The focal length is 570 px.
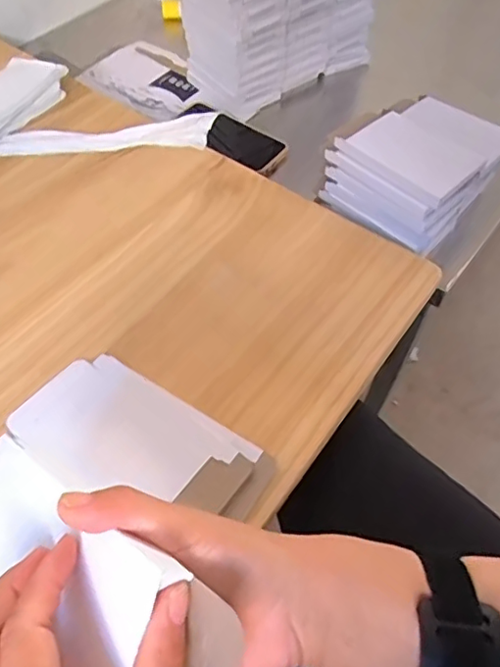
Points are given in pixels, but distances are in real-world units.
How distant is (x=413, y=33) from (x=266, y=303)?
75.1 centimetres

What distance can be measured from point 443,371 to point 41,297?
82.8cm

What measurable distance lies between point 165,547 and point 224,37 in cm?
68.2

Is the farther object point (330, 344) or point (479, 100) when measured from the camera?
point (479, 100)

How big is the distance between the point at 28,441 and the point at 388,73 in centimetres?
92.3

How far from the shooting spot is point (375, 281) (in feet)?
1.854

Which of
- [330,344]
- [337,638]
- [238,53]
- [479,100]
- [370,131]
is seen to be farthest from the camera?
[479,100]

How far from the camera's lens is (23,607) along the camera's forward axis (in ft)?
0.758

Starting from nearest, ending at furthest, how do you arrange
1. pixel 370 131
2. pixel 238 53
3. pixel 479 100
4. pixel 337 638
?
pixel 337 638
pixel 370 131
pixel 238 53
pixel 479 100

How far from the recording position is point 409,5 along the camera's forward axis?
1.054 metres

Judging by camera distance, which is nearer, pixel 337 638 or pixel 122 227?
pixel 337 638

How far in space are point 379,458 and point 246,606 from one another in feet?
1.017

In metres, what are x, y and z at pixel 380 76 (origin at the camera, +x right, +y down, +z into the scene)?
(0.246, -0.481, 1.039)

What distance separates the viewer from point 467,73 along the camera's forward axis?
38.39 inches

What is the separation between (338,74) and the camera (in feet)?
2.939

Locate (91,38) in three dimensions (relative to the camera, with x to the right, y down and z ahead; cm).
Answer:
(-28.5, -52.9, 98.2)

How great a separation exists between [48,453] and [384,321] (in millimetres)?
322

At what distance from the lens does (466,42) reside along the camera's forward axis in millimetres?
975

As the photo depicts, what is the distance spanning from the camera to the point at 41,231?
62.6 centimetres

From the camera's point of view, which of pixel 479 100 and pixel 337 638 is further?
pixel 479 100

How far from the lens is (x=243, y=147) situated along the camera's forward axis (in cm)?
93.6

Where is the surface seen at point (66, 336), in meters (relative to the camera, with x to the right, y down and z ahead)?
(-0.173, 0.003, 0.535)

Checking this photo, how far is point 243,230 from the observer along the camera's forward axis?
0.618 m
